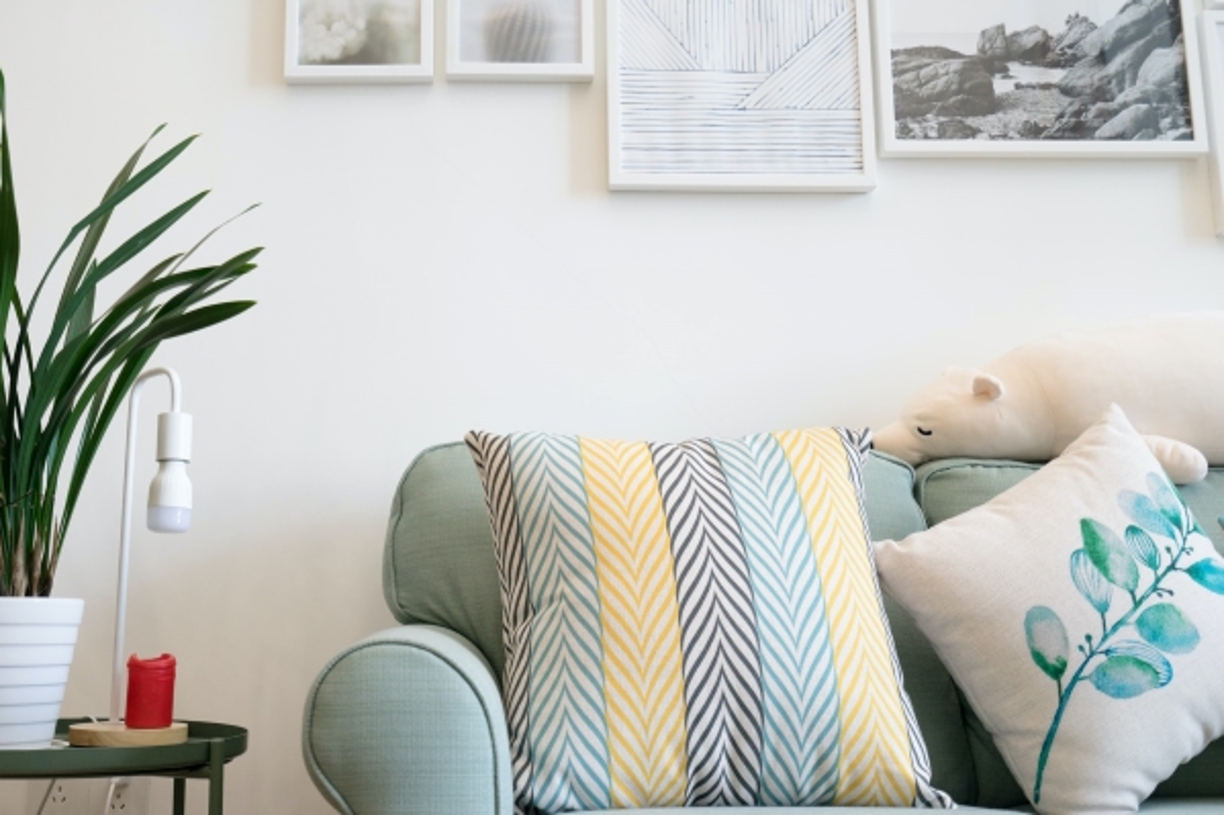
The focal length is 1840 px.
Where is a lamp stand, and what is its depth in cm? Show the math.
Pixel: (129, 532)
Endpoints: (109, 720), (154, 368)
Span in the image = sqrt((154 - 109)^2 + (720 - 368)^2) = 355 px
True span: about 39.4 cm
Distance = focal length * true span / span in the image = 1840 * 39.4 / 355 = 204.2 cm
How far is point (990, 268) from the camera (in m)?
2.40
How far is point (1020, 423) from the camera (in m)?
2.17
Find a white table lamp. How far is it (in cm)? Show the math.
Pixel: (158, 499)
Endpoints: (113, 720), (174, 372)
Span in the image = sqrt((174 - 113)^2 + (720 - 372)^2) = 353 px
True span: about 37.1 cm
Distance = focal length * true span / span in the image = 1840 * 37.1 / 353 = 193.4 cm
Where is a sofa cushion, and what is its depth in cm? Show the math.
Pixel: (473, 591)
Endpoints: (387, 534), (951, 681)
Span in the image = sqrt((951 - 387)^2 + (681 - 534)^2) = 583 px
True span: about 64.7 cm
Distance = focal length * true span / span in the image = 1840 * 64.7 / 583 = 204.2 cm
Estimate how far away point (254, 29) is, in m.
2.42
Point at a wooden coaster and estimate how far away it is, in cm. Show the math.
Pixel: (125, 736)
Endpoints: (70, 736), (189, 736)
Span in the image = 189 - 70 = 119 px
True span: about 11.8 cm
Distance = focal length * true span / span in the image = 1840 * 11.8 / 119 = 182.5 cm
